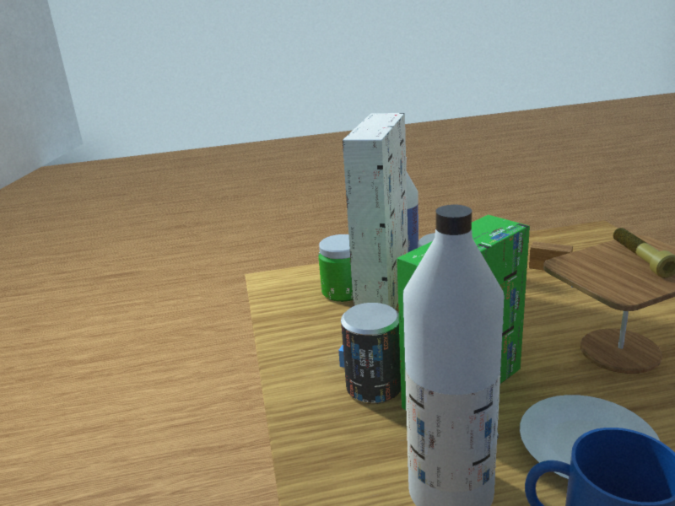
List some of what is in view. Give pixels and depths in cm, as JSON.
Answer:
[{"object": "bottle", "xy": [452, 368], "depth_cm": 52.3}, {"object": "jar", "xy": [336, 268], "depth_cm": 98.7}, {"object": "can", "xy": [371, 352], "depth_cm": 73.5}, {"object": "box", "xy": [376, 206], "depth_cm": 86.5}]

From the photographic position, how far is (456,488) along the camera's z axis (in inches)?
22.83

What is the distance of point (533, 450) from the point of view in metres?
0.659

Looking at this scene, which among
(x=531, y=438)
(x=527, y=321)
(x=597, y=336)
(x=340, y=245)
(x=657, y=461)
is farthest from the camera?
(x=340, y=245)

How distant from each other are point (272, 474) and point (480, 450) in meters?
1.229

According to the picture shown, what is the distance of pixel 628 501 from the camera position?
1.587 feet

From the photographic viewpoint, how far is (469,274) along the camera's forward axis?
0.505 meters

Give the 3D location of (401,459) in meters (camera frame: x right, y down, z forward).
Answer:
(0.071, 0.231, 0.681)

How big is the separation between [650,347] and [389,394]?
14.47 inches

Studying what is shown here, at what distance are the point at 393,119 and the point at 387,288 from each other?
10.20 inches

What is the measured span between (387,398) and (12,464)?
150.4cm

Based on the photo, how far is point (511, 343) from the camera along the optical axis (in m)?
0.779

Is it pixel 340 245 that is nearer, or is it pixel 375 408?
pixel 375 408

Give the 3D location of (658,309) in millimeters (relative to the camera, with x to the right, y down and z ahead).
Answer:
(489, 87, 927)

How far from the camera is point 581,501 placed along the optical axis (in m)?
0.517

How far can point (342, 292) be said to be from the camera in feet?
3.295

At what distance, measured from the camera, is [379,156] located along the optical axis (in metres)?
0.833

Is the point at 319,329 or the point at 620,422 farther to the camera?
the point at 319,329
